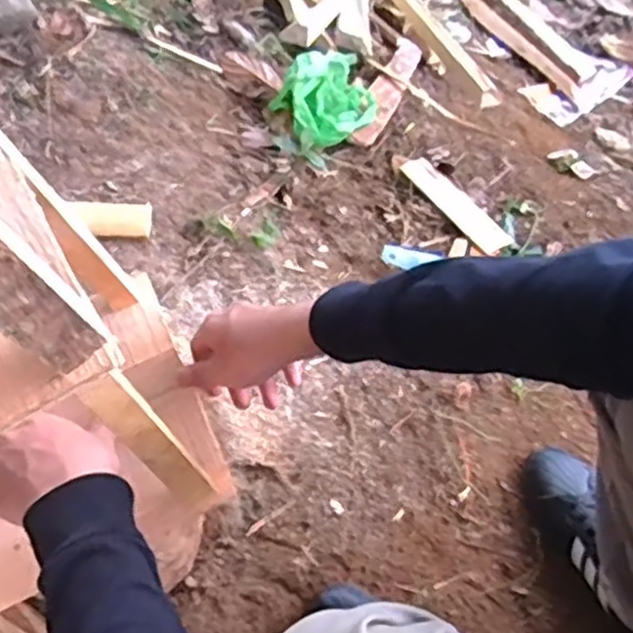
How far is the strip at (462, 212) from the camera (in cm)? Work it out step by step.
Edge pixels: (408, 158), (502, 252)
Actual size ~ 19.8 cm
Size in pixels = sqrt((502 - 408)**2 + (252 - 158)**2) = 133 px
Focal length ~ 730 px
Distance = focal length * actual size / size in pixels = 730 * 19.8 / 133 = 108.7 cm
